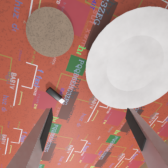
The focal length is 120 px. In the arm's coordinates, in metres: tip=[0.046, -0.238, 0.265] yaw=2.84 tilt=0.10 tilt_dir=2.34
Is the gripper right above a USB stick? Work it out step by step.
USB stick: pixel (55, 94)
Where the gripper would land: (78, 62)
Gap right in the image ≈ -0.059 m
Gap up in the image ≈ -0.078 m
Image right, in the arm's axes = (cos(yaw), sin(yaw)) = (cos(2.84), sin(2.84)) = (-0.955, 0.297)
Image up, in the arm's axes = (-sin(yaw), cos(yaw)) = (-0.297, -0.955)
Move = gap right × image right + gap up × image up = -0.059 × (-0.955, 0.297) + (-0.078) × (-0.297, -0.955) = (0.080, 0.057) m
Goal = tip + move = (0.046, -0.238) + (0.080, 0.057) = (0.126, -0.181) m
Length of the move = √(0.080² + 0.057²) = 0.098 m
Lined up (within 0.02 m)? 0.098 ≥ 0.02, so no
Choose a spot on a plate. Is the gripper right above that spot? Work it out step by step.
Plate: pixel (138, 57)
Where the gripper would land: (78, 62)
Gap right in the image ≈ 0.138 m
Gap up in the image ≈ 0.010 m
Image right, in the arm's axes = (cos(yaw), sin(yaw)) = (cos(2.84), sin(2.84)) = (-0.955, 0.297)
Image up, in the arm's axes = (-sin(yaw), cos(yaw)) = (-0.297, -0.955)
Move = gap right × image right + gap up × image up = 0.138 × (-0.955, 0.297) + 0.010 × (-0.297, -0.955) = (-0.135, 0.031) m
Goal = tip + move = (0.046, -0.238) + (-0.135, 0.031) = (-0.089, -0.207) m
Length of the move = √((-0.135)² + 0.031²) = 0.139 m
Lined up (within 0.02 m)? 0.139 ≥ 0.02, so no
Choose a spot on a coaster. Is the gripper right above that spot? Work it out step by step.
Coaster: pixel (49, 31)
Where the gripper would land: (78, 62)
Gap right in the image ≈ -0.057 m
Gap up in the image ≈ 0.066 m
Image right, in the arm's axes = (cos(yaw), sin(yaw)) = (cos(2.84), sin(2.84)) = (-0.955, 0.297)
Image up, in the arm's axes = (-sin(yaw), cos(yaw)) = (-0.297, -0.955)
Move = gap right × image right + gap up × image up = -0.057 × (-0.955, 0.297) + 0.066 × (-0.297, -0.955) = (0.035, -0.080) m
Goal = tip + move = (0.046, -0.238) + (0.035, -0.080) = (0.081, -0.318) m
Length of the move = √(0.035² + (-0.080)²) = 0.087 m
Lined up (within 0.02 m)? 0.087 ≥ 0.02, so no
